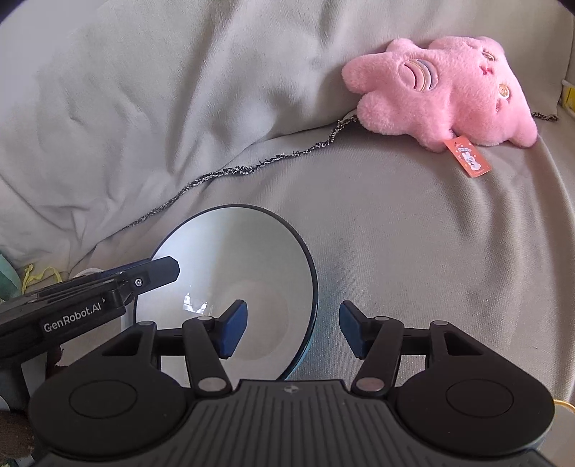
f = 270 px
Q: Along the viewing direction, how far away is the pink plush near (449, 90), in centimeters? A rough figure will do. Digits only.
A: 21
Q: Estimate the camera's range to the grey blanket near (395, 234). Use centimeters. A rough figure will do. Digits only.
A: 22
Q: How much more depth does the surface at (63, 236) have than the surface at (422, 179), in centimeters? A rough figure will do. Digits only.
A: 15
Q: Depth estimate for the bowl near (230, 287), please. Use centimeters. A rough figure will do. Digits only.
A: 17
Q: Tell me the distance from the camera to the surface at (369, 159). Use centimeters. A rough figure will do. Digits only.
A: 27
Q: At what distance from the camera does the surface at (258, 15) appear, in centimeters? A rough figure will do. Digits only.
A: 20
